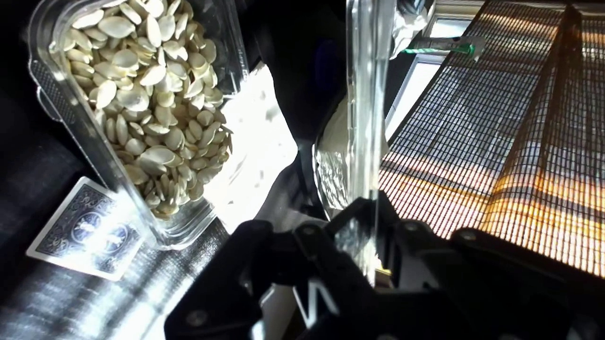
**Question:** Of the two, the spot at pixel x=534, y=126 and the spot at pixel x=493, y=35, which is closest to the camera?
**Answer:** spot at pixel x=534, y=126

**Question:** How far does the camera sit from the spot at pixel x=459, y=189, in feet?
**Answer:** 5.5

**Question:** How far away does the spot at pixel x=238, y=163 sit from the point where this was shot, in feet?
**Answer:** 1.4

**Question:** How far is the spot at pixel x=148, y=196 located from the spot at pixel x=459, y=189, in feet?
**Answer:** 5.4

**Question:** does the spot at pixel x=148, y=196 sit closer to the lens than the spot at pixel x=475, y=93 does
Yes or no?
**Answer:** yes

**Question:** How far from the camera would you say the spot at pixel x=558, y=212 is, in feet?
**Answer:** 4.8

